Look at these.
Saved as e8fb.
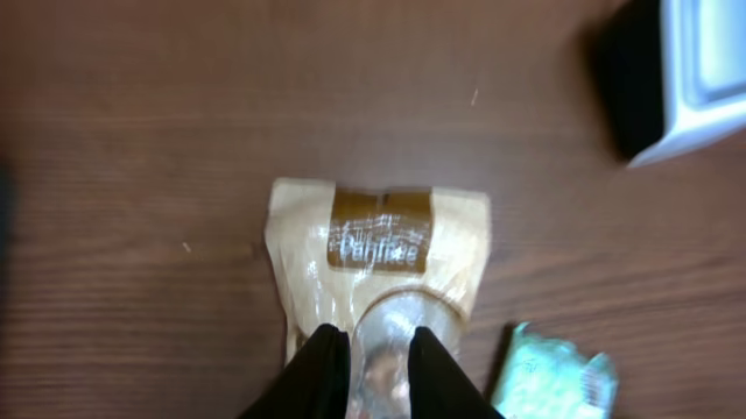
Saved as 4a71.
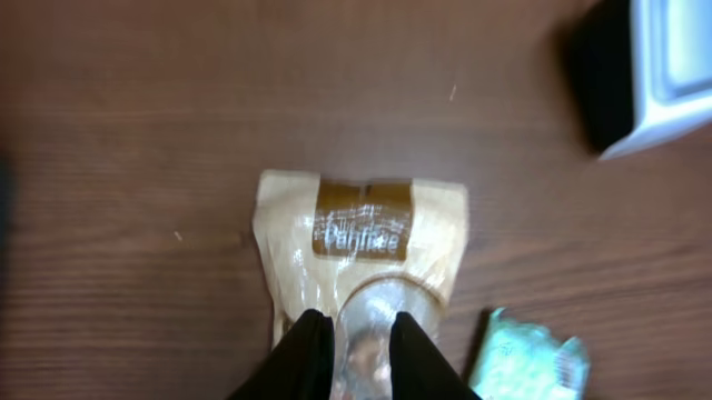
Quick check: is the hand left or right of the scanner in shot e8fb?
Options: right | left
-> left
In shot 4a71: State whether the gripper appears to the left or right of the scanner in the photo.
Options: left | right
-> left
